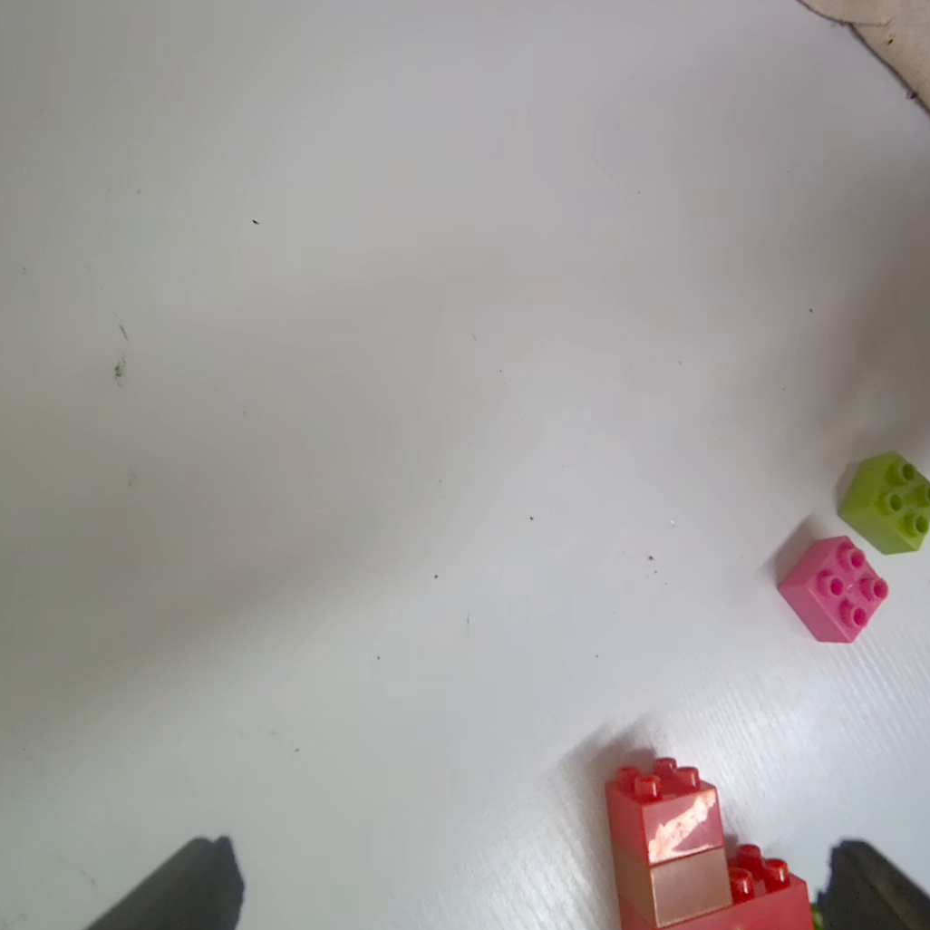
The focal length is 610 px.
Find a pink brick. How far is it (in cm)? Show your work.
Pixel: (832, 587)
Endpoints: (805, 623), (865, 558)
Span in pixels = sqrt((865 - 805)**2 + (623 - 558)**2) = 88 px
True span ~ 3.6 cm
Depth = focal length * true span / span in pixels = 610 * 3.6 / 88 = 25.0 cm
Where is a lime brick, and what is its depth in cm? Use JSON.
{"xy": [892, 497], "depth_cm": 26.9}
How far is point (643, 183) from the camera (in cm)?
28.0
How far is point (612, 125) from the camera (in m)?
0.28
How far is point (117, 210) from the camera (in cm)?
21.6
